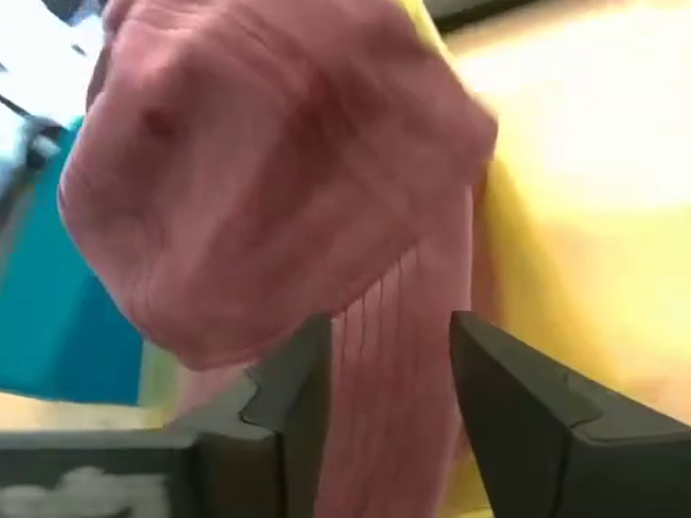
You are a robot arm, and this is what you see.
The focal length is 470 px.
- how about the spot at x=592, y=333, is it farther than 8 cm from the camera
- Yes.
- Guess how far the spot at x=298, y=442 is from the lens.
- The depth is 6.9 cm.
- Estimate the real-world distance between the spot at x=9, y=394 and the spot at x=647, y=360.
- My estimate is 51.9 cm.
